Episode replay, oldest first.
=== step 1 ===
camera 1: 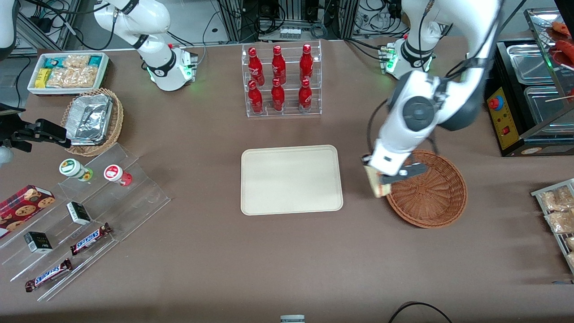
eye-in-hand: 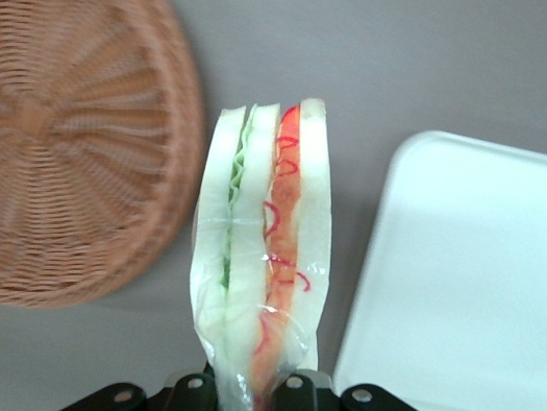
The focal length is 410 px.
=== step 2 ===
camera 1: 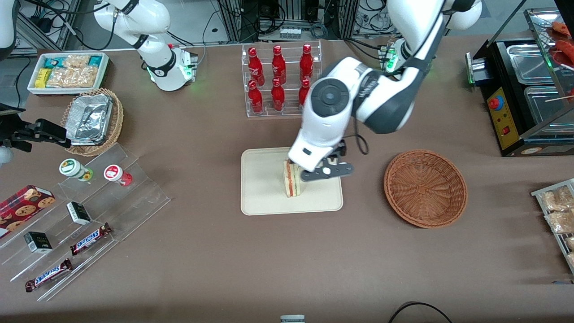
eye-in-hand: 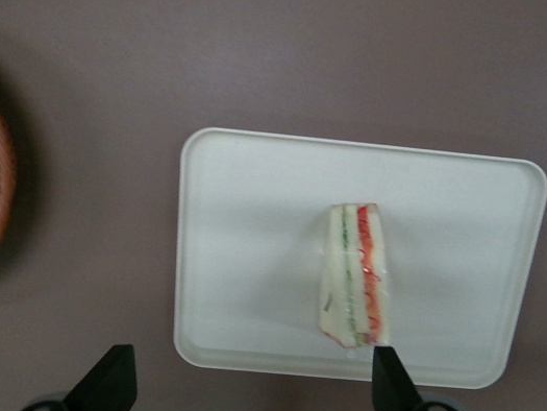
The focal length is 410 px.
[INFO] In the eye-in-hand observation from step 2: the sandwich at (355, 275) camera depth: 38 centimetres.
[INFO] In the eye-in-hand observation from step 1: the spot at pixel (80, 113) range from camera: 33 centimetres.
